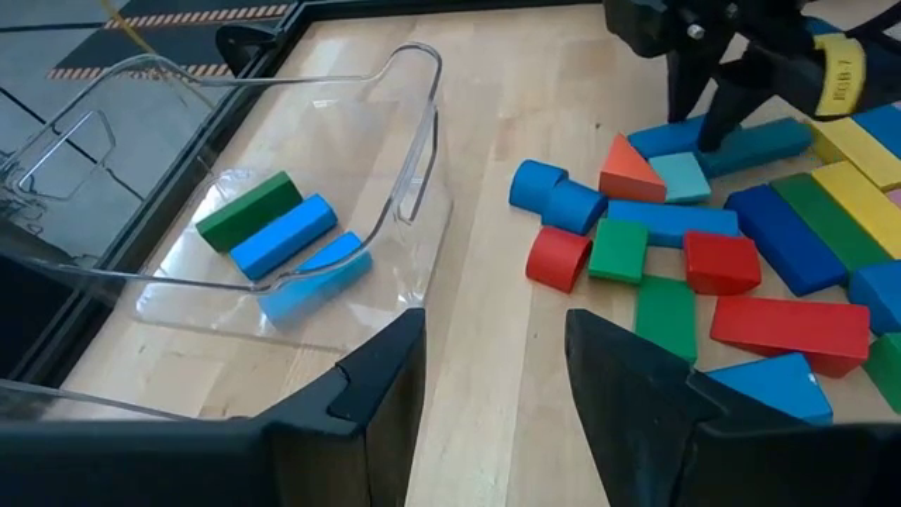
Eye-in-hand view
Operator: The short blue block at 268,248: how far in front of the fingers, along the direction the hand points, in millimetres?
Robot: I'd say 198 millimetres.
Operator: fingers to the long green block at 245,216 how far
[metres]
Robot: About 0.28 metres straight-line.
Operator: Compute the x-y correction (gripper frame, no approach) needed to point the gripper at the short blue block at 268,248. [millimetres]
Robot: The in-plane displacement from the gripper axis to the short blue block at 268,248 amounts to 138 millimetres to the left and 45 millimetres down.
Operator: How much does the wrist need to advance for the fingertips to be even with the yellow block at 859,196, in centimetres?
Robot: 16 centimetres forward.
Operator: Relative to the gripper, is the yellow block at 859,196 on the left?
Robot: no
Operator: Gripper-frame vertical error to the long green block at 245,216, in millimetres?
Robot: In the gripper's own frame, the vertical correction needed to align with the long green block at 245,216 is 29 millimetres down.
